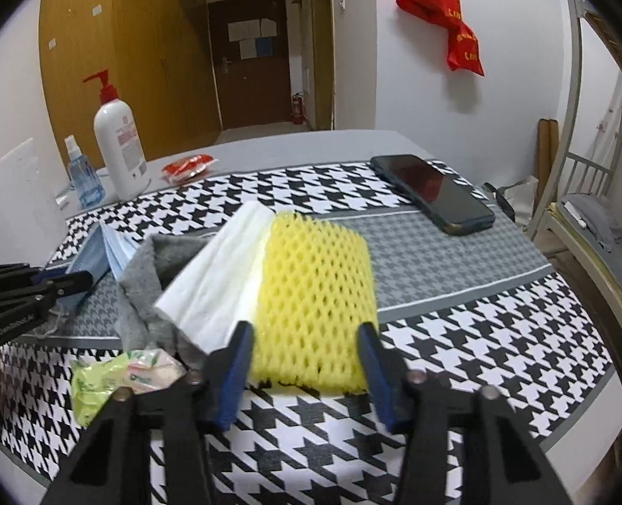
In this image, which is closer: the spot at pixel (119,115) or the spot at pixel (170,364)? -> The spot at pixel (170,364)
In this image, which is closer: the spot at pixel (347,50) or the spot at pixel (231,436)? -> The spot at pixel (231,436)
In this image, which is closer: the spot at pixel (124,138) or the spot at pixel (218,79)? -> The spot at pixel (124,138)
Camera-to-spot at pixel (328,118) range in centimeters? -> Approximately 250.9 centimetres
